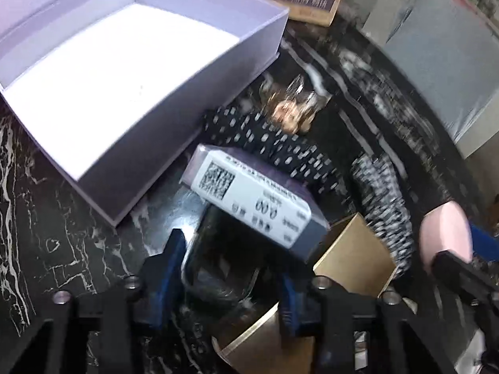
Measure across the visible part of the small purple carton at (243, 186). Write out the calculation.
True span: about 5.2 cm
Edge pixels: (192, 154), (324, 236)
Apparent span = sqrt((324 - 192)^2 + (236 - 154)^2) = 155 px
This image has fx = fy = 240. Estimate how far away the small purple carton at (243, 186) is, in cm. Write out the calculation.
Distance from the camera = focal length * true span / apparent span = 240 * 5.2 / 155 = 8.1 cm
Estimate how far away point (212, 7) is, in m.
0.223
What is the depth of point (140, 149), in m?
0.119
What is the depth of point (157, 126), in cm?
12.2
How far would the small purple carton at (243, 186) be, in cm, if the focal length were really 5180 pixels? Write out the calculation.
Distance from the camera = focal length * true span / apparent span = 5180 * 5.2 / 155 = 173.8 cm
